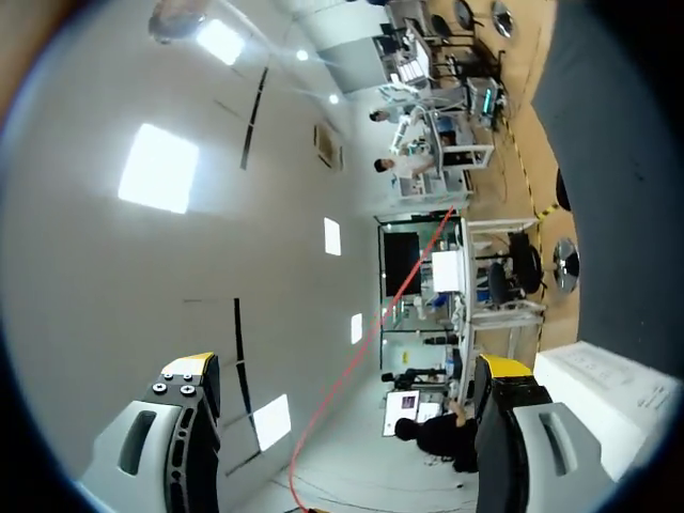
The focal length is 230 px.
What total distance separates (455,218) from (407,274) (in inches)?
165.80

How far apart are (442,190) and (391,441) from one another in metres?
4.58

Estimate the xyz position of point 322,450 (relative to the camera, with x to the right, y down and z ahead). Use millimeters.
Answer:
(-379, 2826, 2475)

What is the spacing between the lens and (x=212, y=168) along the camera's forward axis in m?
1.59

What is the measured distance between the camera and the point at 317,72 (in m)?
3.49

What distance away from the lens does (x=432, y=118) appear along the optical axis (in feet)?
7.38

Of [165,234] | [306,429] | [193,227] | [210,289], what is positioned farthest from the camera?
[306,429]

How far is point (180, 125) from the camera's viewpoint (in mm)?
1191

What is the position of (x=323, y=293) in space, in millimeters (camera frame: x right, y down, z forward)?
(-376, 496, 3462)

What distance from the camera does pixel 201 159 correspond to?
4.805 feet

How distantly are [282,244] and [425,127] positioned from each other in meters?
2.56

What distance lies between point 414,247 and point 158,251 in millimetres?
2178

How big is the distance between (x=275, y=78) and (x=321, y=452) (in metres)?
5.47

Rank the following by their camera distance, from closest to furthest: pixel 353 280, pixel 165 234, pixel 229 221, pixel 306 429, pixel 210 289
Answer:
pixel 165 234, pixel 210 289, pixel 229 221, pixel 306 429, pixel 353 280

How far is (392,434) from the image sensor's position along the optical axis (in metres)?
1.96

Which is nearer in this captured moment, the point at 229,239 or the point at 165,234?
the point at 165,234

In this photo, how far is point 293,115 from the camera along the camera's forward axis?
9.099 feet

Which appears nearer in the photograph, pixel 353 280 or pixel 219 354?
pixel 219 354

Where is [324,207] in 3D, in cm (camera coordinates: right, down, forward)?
(-38.3, -88.2, 364.3)

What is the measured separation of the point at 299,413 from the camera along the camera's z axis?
2579 millimetres

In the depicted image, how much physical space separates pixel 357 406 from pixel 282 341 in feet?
8.89

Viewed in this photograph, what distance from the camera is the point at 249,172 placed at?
2.04 meters

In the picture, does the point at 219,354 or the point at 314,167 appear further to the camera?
the point at 314,167
